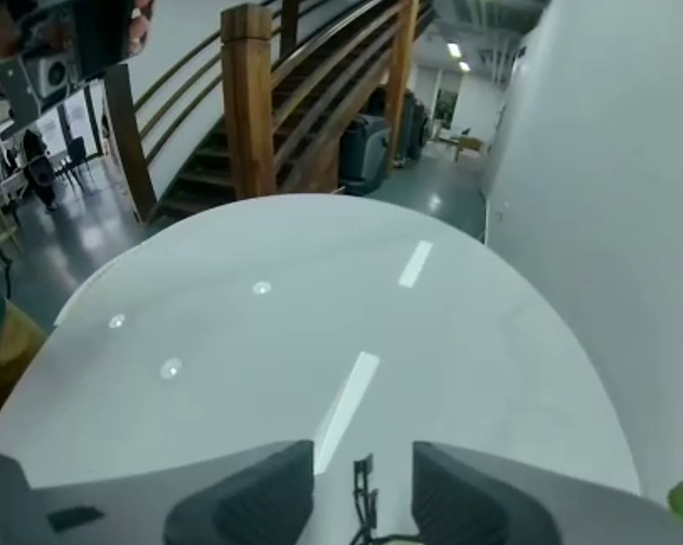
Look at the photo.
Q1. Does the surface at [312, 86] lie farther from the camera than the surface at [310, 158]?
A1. no

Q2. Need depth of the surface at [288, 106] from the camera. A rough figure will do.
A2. approximately 4ft

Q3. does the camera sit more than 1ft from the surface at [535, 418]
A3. no

